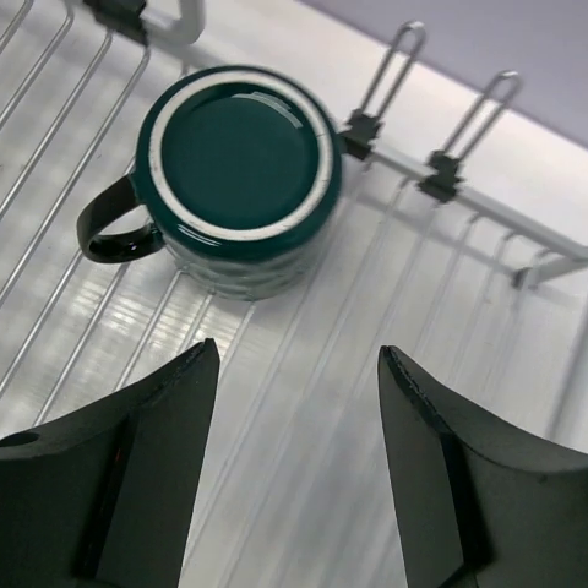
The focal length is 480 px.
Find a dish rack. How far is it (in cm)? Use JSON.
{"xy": [41, 94], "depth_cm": 30.4}
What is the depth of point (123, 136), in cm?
30.8
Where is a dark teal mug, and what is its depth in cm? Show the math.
Location: (237, 177)
Endpoints: (137, 154), (335, 206)
Apparent size = sqrt((335 - 137)**2 + (206 - 154)**2) = 205 px
True size ~ 7.7 cm
Depth = focal length * true size / apparent size = 480 * 7.7 / 205 = 18.0 cm
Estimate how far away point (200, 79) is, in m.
0.186
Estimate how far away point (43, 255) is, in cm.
29.0
